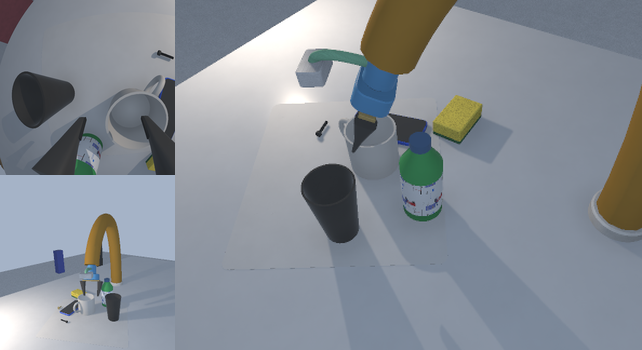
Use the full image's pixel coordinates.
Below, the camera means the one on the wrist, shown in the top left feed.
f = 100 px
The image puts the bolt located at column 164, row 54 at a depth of 15.4 cm.
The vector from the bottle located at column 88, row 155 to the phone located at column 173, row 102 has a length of 19.3 cm.
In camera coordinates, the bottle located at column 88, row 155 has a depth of 14.5 cm.
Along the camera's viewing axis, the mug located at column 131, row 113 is 18.4 cm out.
